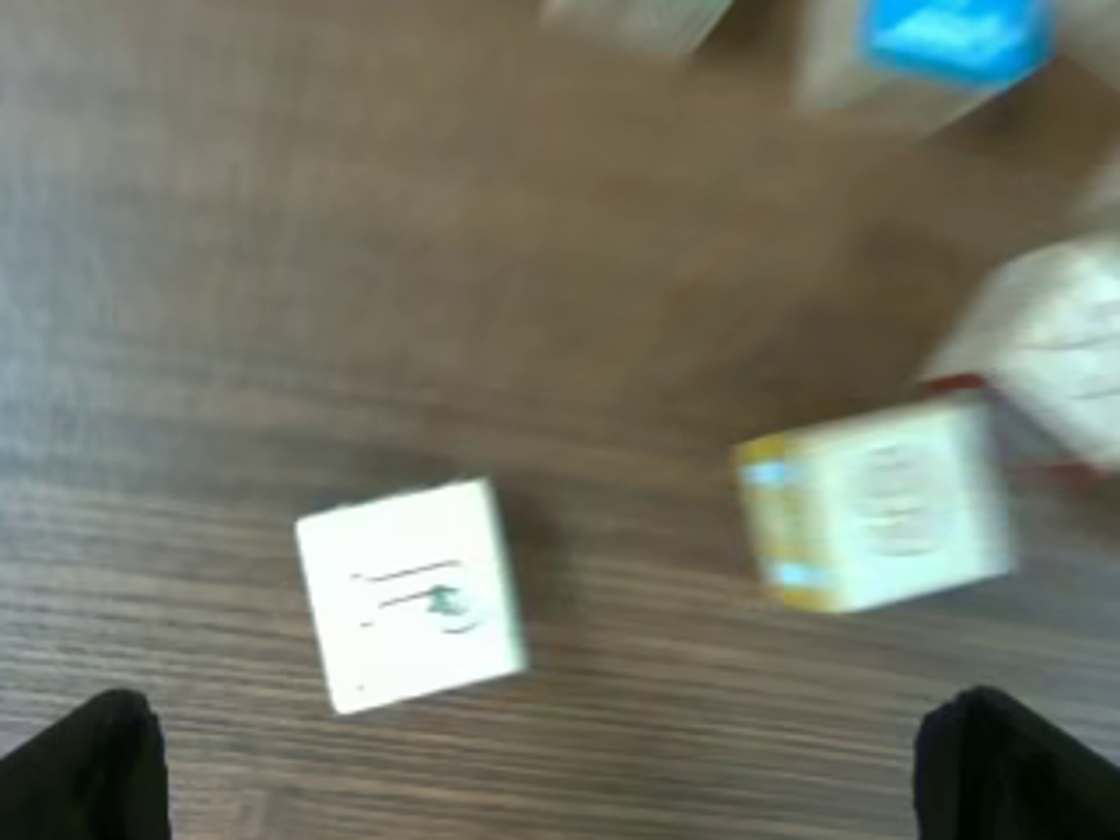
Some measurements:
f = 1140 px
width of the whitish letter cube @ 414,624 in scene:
2.9 centimeters
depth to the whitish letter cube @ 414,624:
17.1 centimeters
